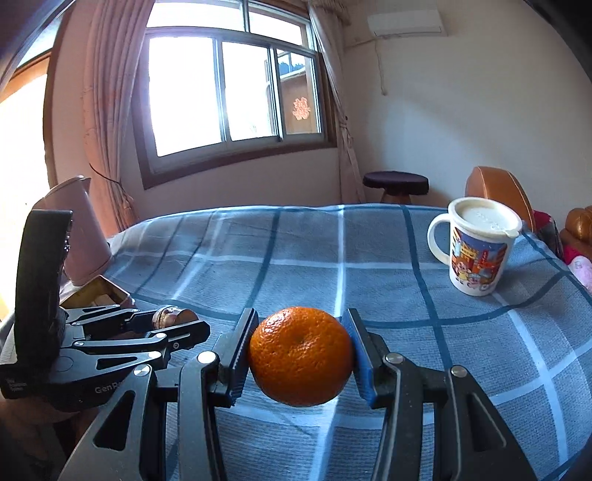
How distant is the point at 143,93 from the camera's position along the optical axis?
29.88 inches

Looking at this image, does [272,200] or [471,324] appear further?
[272,200]

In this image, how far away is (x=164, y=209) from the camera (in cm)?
108.8

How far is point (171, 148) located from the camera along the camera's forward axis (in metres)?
1.089

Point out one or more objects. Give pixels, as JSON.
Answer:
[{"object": "pink kettle", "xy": [80, 229]}]

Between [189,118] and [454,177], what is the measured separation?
2264 millimetres

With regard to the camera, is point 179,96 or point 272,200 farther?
point 272,200

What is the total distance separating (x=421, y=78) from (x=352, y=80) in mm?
764

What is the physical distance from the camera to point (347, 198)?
2.320 meters

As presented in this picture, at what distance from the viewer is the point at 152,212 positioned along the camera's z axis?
103.6 centimetres

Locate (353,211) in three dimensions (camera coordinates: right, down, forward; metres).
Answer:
(0.084, -0.066, 0.335)

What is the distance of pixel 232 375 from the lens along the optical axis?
7.0 centimetres

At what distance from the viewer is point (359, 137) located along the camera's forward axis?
2189 mm

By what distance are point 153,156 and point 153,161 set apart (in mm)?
30

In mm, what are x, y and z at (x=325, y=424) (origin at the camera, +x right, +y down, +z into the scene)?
(18, 113, 120)

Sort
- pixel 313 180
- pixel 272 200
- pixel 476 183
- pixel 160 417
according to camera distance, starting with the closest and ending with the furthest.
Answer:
pixel 160 417 → pixel 476 183 → pixel 272 200 → pixel 313 180

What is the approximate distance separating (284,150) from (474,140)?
1751 mm

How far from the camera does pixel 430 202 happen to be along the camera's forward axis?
200.7 cm
